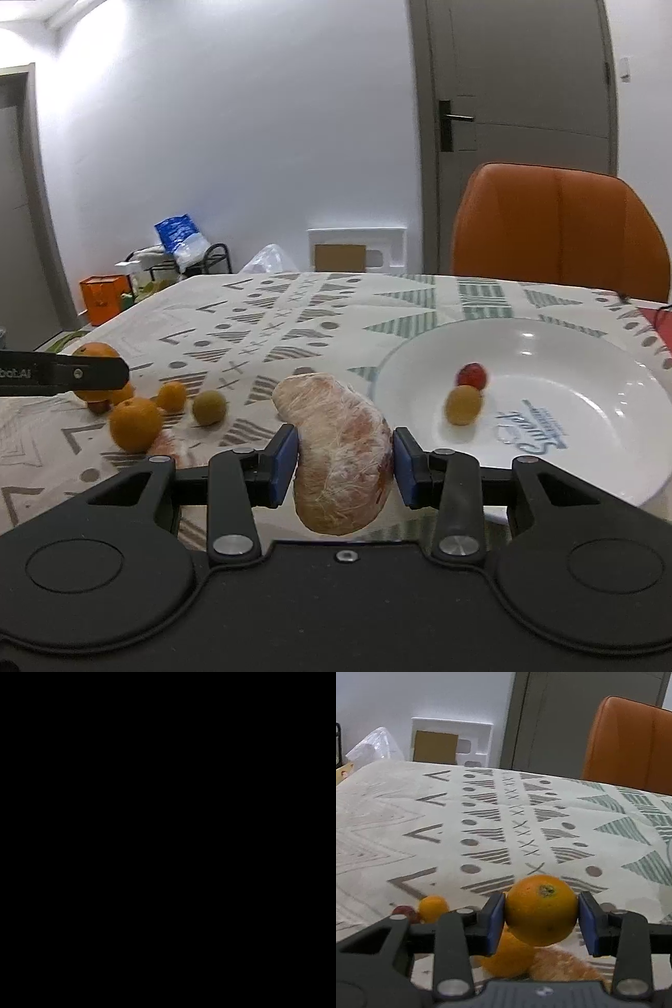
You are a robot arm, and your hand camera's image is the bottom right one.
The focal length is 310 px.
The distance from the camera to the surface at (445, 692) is 58.9in.
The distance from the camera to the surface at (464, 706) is 60.9in.
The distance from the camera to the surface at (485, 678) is 57.5in.
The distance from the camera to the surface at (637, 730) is 28.7in.
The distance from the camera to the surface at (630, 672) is 56.2in.
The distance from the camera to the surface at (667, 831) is 16.0in.
